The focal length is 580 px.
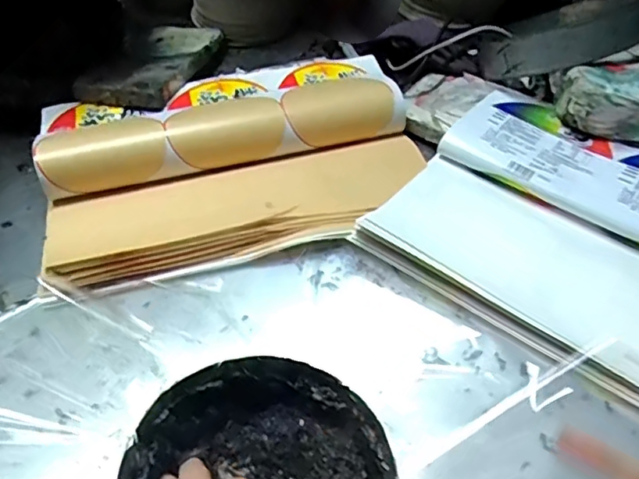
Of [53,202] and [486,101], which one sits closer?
[53,202]

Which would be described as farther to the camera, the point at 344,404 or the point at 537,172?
the point at 537,172

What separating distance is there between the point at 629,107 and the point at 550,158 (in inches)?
3.68

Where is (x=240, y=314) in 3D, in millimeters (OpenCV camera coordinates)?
(-71, 67, 518)

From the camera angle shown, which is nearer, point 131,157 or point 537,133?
point 131,157

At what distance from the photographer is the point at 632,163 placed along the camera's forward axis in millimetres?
630

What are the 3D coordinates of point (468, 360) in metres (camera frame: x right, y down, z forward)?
(0.126, 0.102, 0.487)

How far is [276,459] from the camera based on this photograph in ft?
1.39

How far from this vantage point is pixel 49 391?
0.46 metres

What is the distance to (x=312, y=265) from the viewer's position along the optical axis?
0.56m

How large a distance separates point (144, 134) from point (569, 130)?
477 millimetres

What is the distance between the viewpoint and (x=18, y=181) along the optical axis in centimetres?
63.2

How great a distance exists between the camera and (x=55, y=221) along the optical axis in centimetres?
59.7

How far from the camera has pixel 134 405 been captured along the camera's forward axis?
45.7 cm

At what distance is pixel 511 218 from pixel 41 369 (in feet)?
1.58

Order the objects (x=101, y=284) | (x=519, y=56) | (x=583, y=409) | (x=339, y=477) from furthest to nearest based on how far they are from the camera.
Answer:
(x=519, y=56), (x=101, y=284), (x=583, y=409), (x=339, y=477)

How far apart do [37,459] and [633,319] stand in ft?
1.81

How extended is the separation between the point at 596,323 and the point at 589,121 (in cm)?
22.5

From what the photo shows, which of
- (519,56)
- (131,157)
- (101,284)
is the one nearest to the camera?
(101,284)

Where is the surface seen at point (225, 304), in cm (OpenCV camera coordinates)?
(-8.5, 5.9, 52.0)

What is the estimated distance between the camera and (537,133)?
0.67m

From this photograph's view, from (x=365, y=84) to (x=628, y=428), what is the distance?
1.509 ft

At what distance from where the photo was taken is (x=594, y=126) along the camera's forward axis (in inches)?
25.51
